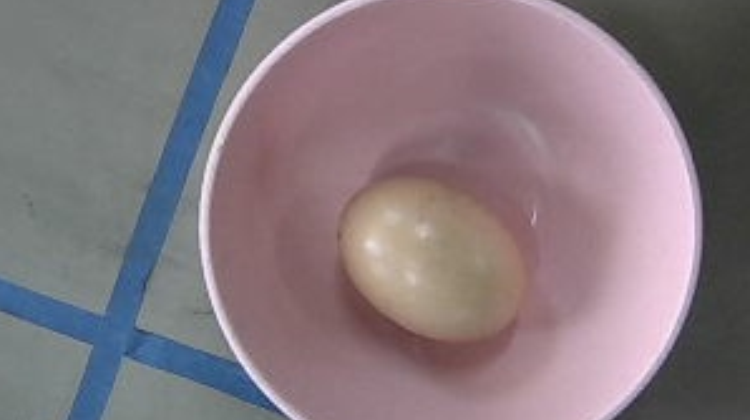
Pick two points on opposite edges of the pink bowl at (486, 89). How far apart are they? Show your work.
Real size ≈ 13.4 cm
Edge pixels: (201, 245), (698, 209)
Size in pixels = √((698 - 201)² + (245 - 209)²) = 498 px
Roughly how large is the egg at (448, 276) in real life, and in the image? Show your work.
Real size ≈ 5.7 cm
Edge pixels: (363, 190), (501, 329)
Size in pixels = √((501 - 363)² + (329 - 190)²) = 196 px
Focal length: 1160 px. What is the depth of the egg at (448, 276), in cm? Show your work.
Depth = focal length × real size / size in pixels = 1160 × 5.7 / 196 = 33.7 cm
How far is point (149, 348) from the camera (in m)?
0.38
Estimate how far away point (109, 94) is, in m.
0.37
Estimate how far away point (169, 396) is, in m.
0.38
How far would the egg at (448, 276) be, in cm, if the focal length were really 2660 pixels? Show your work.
Depth = focal length × real size / size in pixels = 2660 × 5.7 / 196 = 77.4 cm
